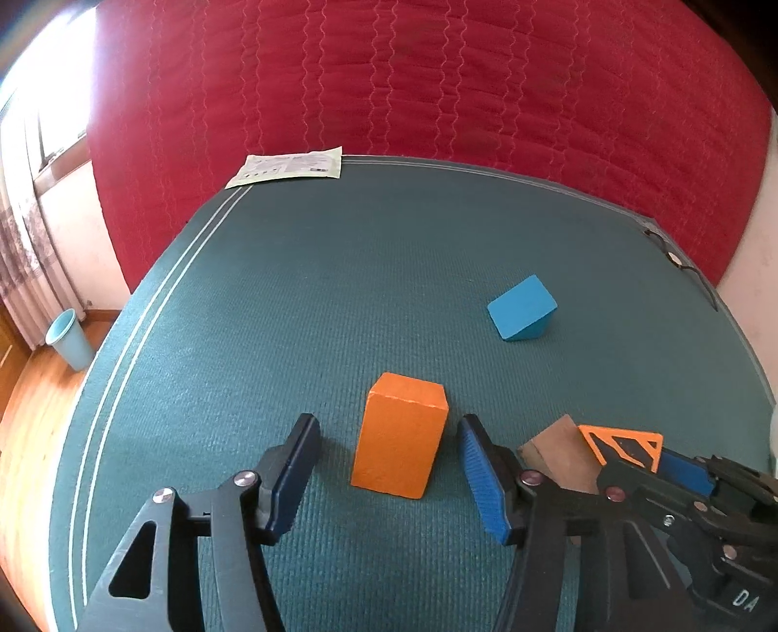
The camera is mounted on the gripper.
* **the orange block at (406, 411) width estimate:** 2.9 cm
